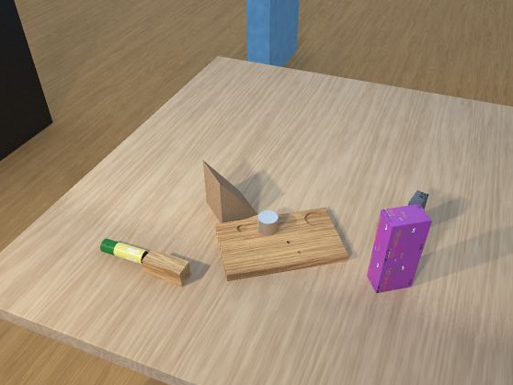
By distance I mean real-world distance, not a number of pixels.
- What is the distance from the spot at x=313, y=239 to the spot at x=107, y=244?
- About 30.5 centimeters
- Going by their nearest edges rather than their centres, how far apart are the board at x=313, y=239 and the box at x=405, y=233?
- About 3.7 centimeters
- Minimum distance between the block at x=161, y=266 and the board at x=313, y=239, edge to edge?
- About 4.9 centimeters
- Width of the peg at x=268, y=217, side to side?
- About 3.0 centimeters
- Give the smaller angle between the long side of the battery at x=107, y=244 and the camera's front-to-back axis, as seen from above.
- About 68 deg
